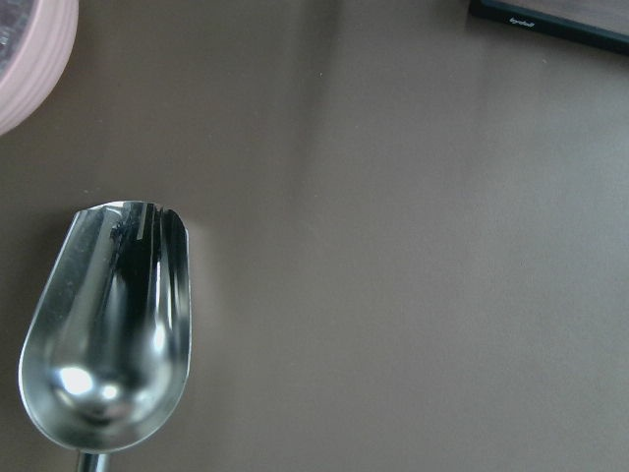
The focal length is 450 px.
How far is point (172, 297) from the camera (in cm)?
27.9
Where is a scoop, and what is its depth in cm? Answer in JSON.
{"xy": [105, 356], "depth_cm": 27.0}
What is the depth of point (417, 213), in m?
0.303
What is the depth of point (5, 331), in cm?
29.9
